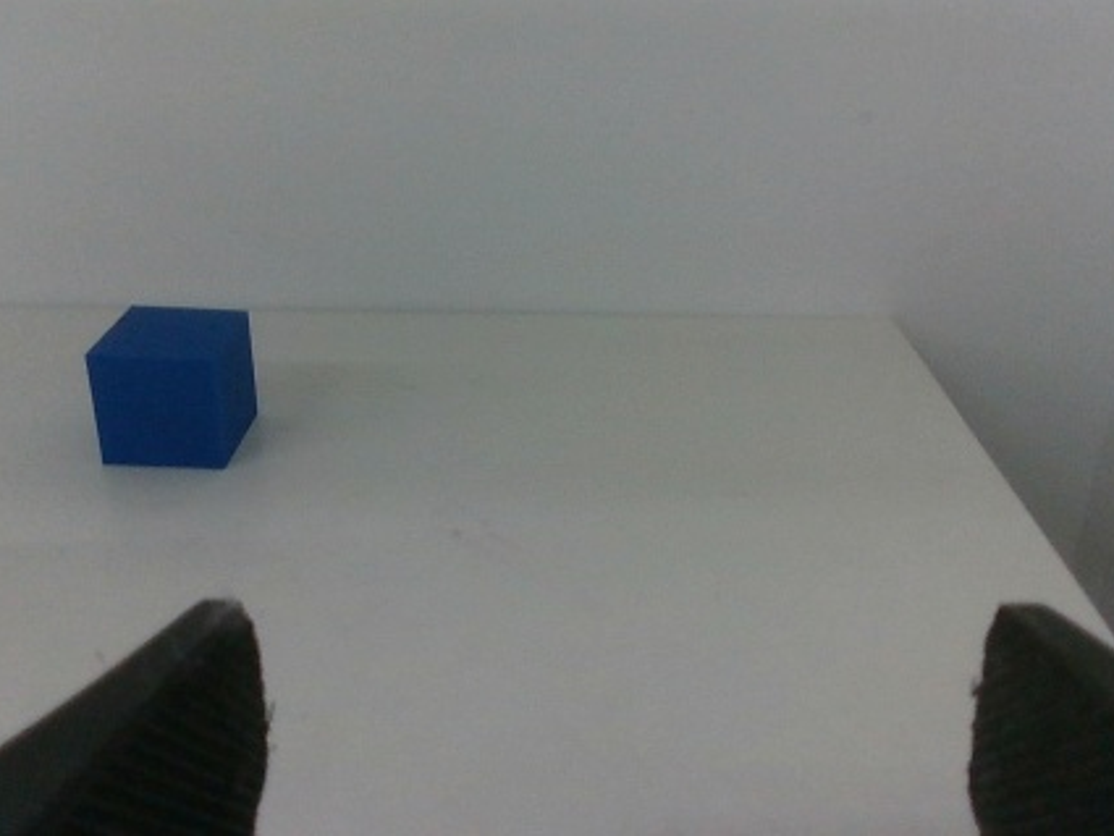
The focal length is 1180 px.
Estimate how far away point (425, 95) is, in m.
0.612
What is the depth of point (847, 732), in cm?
36.2
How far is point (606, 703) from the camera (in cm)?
37.2
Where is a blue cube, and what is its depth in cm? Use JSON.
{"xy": [171, 362], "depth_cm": 47.5}
